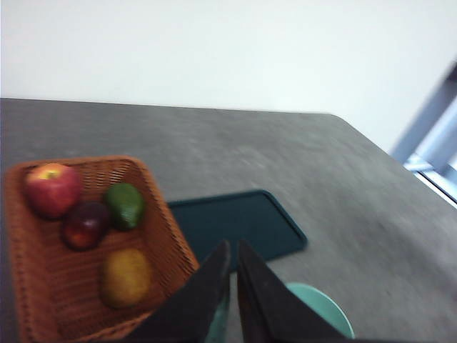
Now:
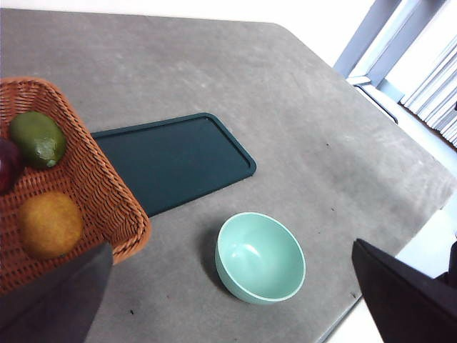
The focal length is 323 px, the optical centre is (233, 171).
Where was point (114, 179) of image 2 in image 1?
[181, 241]
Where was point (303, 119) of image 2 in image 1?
[357, 200]
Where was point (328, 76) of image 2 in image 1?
[383, 161]
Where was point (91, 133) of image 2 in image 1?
[165, 202]
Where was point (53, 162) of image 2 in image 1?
[134, 224]
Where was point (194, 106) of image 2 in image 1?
[252, 183]
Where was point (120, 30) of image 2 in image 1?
[195, 120]
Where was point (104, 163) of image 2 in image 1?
[174, 228]
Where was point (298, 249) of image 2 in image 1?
[347, 327]
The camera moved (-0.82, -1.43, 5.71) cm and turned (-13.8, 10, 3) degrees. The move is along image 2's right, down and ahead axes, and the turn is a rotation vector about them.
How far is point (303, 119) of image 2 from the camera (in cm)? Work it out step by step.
Match in image 1: (357, 200)
Lens distortion: small
With the camera's turn undone = (357, 200) rotated by (13.8, -10, -3) degrees = (296, 117)
Shift in x = 296 - 303 = -7 px, too small to triangulate
Depth ≈ 77.9 cm
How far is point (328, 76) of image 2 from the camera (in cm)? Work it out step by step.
Match in image 1: (383, 161)
Lens distortion: small
With the camera's turn undone = (383, 161) rotated by (13.8, -10, -3) degrees = (320, 78)
Shift in x = 320 - 328 = -8 px, too small to triangulate
Depth ≈ 101.1 cm
